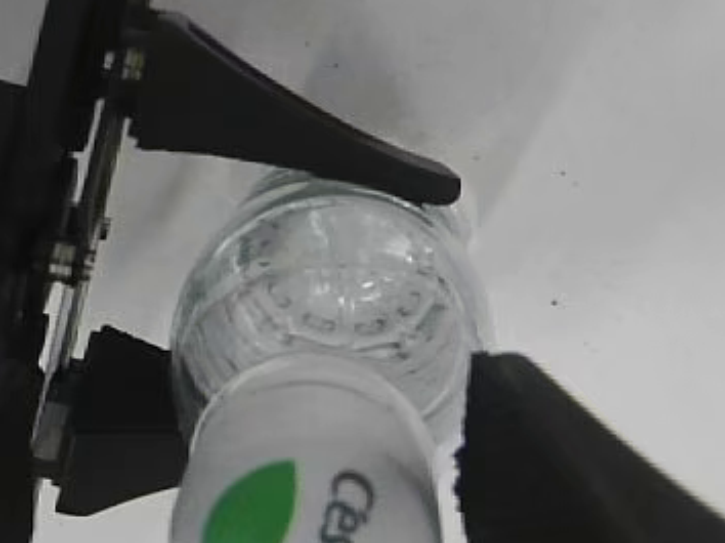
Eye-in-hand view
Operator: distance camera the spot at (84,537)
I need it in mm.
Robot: 315
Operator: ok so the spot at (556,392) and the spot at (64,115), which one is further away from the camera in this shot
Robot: spot at (64,115)
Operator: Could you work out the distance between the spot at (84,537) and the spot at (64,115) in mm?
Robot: 176
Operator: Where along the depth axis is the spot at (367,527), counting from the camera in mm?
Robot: 111
